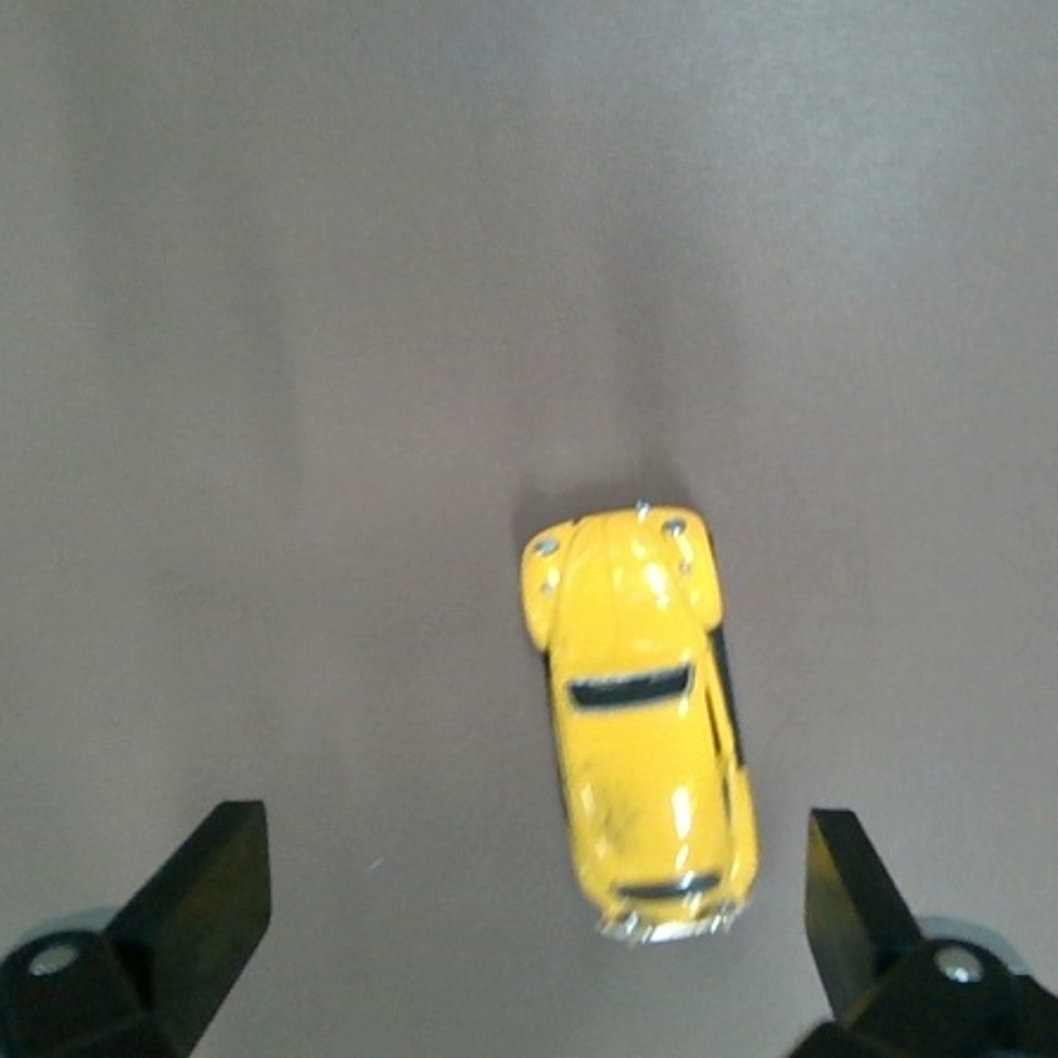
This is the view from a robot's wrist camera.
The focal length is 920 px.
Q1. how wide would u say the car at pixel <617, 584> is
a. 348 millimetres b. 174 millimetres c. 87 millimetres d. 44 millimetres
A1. d. 44 millimetres

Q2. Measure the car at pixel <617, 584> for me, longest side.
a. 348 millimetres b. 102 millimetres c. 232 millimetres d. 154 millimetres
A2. b. 102 millimetres

